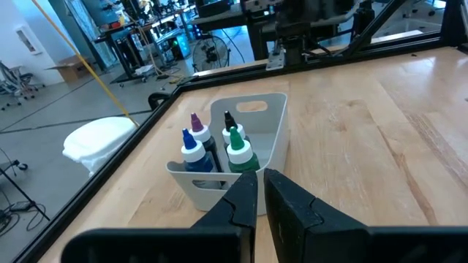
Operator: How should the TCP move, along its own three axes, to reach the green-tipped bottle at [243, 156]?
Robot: 3 millimetres to the left / 57 millimetres down / 142 millimetres forward.
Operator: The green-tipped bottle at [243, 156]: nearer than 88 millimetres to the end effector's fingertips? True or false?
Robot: False.
